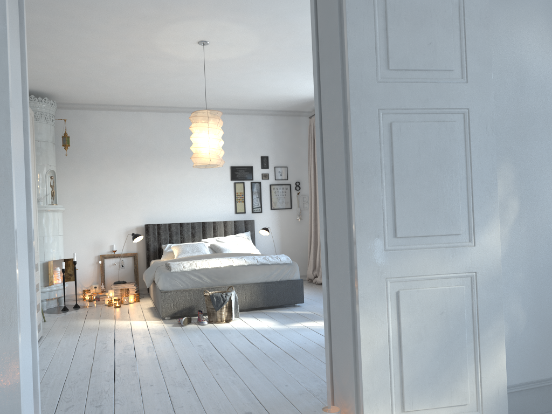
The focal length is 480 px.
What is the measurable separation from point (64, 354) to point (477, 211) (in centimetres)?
340

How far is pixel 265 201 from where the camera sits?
7.81 meters

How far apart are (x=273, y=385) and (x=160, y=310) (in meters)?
2.57

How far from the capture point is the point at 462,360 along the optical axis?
2076 mm

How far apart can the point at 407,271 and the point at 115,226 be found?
5824mm

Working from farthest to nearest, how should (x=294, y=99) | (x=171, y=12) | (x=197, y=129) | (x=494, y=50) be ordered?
(x=294, y=99), (x=197, y=129), (x=171, y=12), (x=494, y=50)

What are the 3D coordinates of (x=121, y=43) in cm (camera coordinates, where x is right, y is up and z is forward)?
(-151, 168, 467)

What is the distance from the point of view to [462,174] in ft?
6.88

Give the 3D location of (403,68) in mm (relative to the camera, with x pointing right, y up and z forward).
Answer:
(547, 631, 2050)

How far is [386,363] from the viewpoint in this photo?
79.4 inches

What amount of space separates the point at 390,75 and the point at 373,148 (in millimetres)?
325

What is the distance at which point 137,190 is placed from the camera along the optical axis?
7178 millimetres

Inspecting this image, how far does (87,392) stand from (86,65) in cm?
368

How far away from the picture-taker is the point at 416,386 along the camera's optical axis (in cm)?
204

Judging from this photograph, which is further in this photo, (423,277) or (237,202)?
(237,202)

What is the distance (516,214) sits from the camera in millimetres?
2369

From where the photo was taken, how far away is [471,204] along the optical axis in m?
2.10

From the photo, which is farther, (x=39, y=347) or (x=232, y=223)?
(x=232, y=223)

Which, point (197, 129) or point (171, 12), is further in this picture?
point (197, 129)

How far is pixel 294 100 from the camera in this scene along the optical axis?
7.21 meters

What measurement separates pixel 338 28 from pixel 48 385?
2.85 m

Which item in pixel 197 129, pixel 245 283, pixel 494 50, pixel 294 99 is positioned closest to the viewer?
pixel 494 50

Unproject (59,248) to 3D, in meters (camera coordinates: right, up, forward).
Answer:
(-2.85, -0.43, 6.29)
